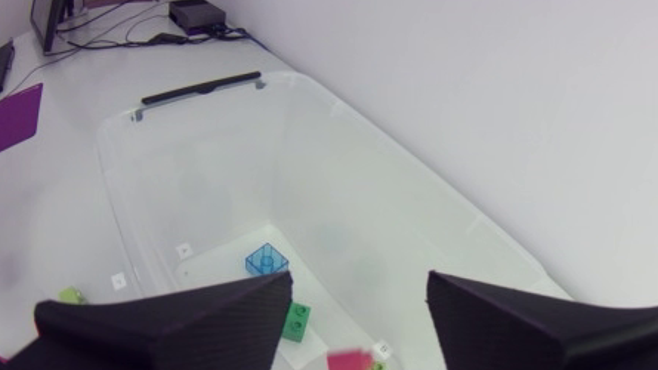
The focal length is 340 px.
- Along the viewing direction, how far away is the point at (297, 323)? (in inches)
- Approximately 11.1 in.
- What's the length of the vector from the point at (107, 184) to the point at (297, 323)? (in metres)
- Approximately 0.198 m.
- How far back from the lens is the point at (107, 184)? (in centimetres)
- Approximately 16.6 cm.
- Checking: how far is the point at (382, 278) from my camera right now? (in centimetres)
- Approximately 27.3 cm.
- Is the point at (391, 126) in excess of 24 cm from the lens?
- Yes.
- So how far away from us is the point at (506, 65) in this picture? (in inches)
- Approximately 15.2 in.
